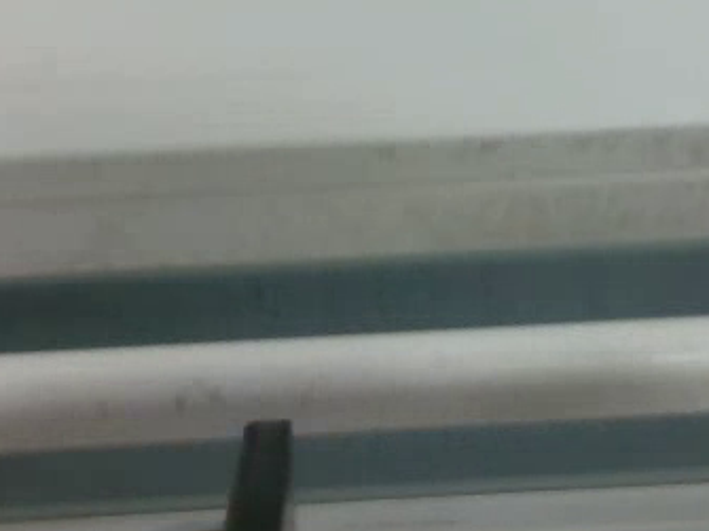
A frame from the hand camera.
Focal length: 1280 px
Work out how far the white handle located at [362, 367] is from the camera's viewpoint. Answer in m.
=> 0.280
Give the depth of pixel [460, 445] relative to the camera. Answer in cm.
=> 46.4
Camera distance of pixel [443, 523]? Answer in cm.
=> 49.3
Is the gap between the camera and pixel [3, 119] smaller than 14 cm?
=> No.
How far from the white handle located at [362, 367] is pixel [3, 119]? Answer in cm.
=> 10.1
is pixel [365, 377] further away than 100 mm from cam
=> Yes.
